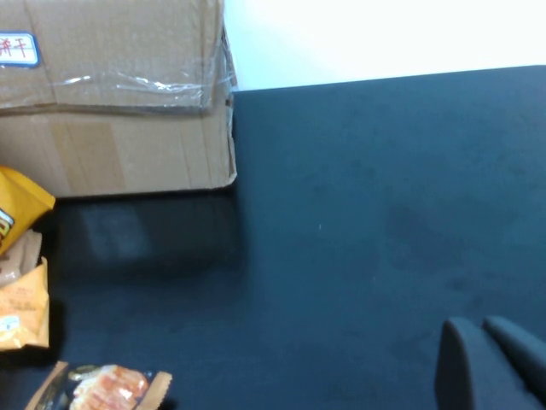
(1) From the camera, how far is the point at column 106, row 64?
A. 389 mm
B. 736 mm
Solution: A. 389 mm
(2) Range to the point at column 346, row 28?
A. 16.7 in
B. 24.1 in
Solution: B. 24.1 in
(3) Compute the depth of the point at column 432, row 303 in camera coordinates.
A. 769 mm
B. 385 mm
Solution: B. 385 mm
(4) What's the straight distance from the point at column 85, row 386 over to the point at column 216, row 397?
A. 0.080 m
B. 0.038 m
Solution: A. 0.080 m
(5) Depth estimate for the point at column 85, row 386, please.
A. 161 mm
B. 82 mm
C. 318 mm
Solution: C. 318 mm
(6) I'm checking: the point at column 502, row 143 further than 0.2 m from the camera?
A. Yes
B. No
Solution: A. Yes
